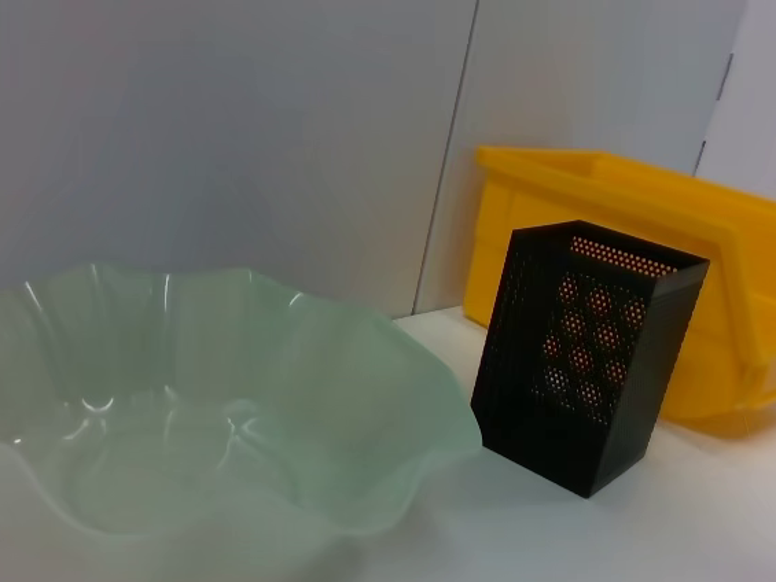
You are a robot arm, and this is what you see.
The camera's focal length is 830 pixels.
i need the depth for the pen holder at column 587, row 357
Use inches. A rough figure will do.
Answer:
15 in
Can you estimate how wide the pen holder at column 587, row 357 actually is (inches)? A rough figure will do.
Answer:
4 in
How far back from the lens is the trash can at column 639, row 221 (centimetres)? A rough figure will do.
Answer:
48 cm
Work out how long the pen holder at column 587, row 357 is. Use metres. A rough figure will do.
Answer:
0.13 m
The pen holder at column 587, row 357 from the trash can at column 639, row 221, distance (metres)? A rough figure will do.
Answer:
0.13 m
